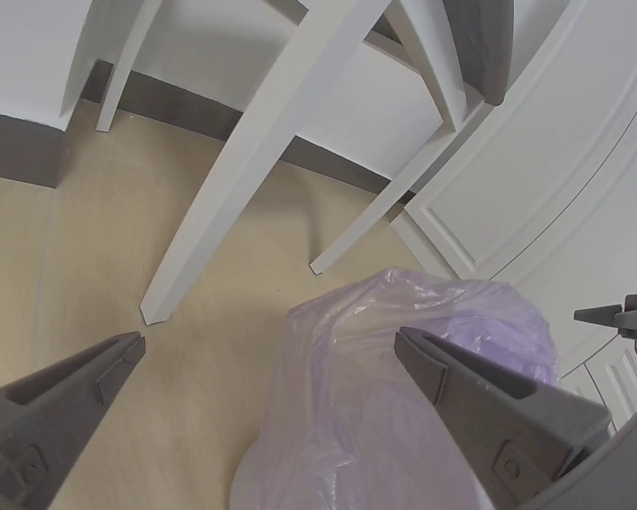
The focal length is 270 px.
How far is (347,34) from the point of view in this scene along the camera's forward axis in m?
0.114

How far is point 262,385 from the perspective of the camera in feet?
1.066

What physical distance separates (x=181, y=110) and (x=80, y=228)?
15.59 inches

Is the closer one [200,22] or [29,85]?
[29,85]

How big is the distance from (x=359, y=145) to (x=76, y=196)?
894 millimetres

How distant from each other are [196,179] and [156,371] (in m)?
0.358

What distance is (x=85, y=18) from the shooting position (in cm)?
13.4

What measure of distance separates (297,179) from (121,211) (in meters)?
0.551

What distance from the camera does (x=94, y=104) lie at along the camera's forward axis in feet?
1.236

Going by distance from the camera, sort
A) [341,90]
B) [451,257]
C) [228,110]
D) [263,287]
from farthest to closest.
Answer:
[451,257] > [341,90] > [228,110] > [263,287]

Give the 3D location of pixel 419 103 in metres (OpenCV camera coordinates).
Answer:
(0.407, -0.553, 0.932)

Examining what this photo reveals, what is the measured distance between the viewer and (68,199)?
0.257 m

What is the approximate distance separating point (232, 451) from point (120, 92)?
53.9cm

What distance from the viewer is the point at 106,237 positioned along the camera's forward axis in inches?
10.93

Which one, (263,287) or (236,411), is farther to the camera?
(263,287)

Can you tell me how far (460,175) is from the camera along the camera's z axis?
2.967 feet

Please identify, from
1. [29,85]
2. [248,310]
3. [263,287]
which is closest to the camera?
[29,85]

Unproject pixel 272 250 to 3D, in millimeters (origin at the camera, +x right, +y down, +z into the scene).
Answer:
(-84, -7, 500)

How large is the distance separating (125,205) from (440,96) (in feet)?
1.398

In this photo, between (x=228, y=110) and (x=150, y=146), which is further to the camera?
(x=228, y=110)

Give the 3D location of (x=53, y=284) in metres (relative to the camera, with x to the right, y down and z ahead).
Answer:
(-0.267, 0.045, 0.202)

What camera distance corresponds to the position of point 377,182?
122.3 centimetres

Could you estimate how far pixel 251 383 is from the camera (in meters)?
0.315
